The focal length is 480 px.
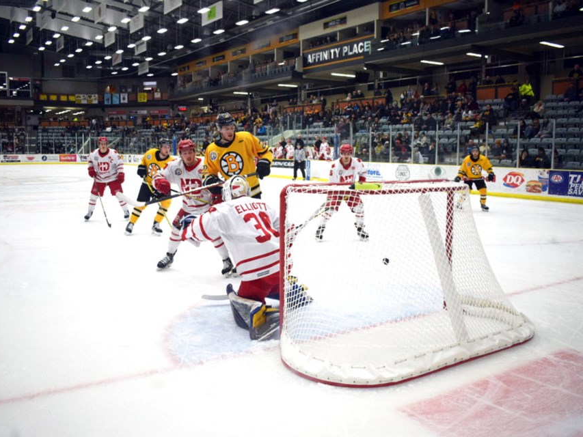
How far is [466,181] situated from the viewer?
31.1ft

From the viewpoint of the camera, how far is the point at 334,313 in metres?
3.43

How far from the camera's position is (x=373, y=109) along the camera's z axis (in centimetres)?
1965

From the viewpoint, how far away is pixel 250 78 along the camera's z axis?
27.8 meters

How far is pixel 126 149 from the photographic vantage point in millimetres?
28190

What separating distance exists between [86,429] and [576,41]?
729 inches

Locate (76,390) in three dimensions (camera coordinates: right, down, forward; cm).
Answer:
(-110, 88, 243)

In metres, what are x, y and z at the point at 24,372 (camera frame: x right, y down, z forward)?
(-1.48, 0.85, 2.63)

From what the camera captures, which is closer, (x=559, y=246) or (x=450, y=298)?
(x=450, y=298)

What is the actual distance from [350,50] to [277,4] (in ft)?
14.4

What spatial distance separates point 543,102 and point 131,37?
25.3 meters

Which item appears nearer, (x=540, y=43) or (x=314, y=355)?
(x=314, y=355)

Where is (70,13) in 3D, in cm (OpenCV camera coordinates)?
(-1026, -955, 2212)

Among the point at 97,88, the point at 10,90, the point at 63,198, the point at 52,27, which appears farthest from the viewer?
the point at 97,88

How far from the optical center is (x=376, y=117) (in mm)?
18402

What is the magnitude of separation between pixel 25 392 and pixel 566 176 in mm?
11342

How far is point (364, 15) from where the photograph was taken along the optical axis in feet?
72.6

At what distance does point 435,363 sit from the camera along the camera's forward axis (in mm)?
2604

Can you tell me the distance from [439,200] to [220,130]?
256cm

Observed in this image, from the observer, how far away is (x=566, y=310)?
3.58 meters

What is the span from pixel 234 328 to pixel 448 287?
4.68ft

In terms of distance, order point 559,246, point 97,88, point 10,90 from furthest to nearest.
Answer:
point 97,88 → point 10,90 → point 559,246

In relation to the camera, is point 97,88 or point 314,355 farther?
point 97,88
